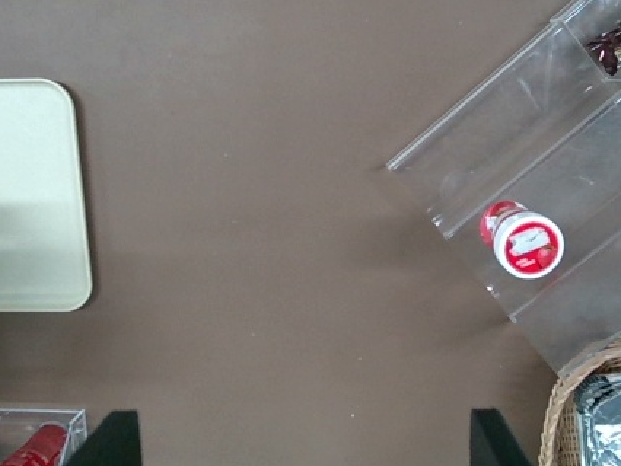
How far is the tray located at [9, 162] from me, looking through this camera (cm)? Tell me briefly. 62.2 cm or so.
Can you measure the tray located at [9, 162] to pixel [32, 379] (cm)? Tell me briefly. About 25.1 cm apart.
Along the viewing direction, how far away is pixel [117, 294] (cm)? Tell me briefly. Looks like 65.3 cm.
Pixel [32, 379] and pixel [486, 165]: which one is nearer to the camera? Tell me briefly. I'd say pixel [486, 165].
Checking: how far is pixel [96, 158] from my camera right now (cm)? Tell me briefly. Its depth is about 61.6 cm.
